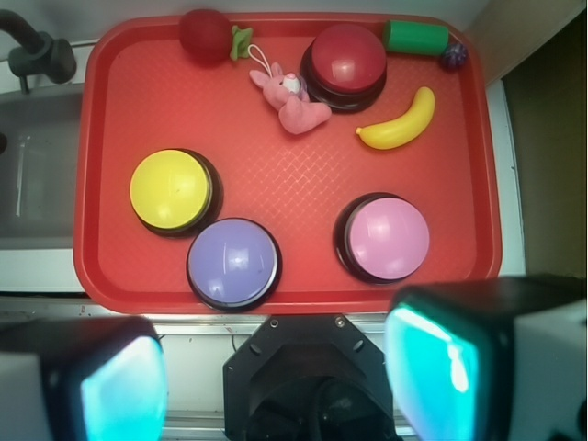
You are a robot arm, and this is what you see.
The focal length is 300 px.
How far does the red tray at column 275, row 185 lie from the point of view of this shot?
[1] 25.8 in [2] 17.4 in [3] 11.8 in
[3]
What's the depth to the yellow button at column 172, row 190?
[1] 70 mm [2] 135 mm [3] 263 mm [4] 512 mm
[3]
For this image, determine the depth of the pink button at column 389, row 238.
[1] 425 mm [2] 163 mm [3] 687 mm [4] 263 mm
[4]
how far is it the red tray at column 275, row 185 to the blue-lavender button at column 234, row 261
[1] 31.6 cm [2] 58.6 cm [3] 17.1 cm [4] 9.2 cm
[4]
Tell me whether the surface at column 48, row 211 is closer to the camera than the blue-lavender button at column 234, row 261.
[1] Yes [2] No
[2]
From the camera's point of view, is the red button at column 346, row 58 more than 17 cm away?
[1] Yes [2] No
[1]
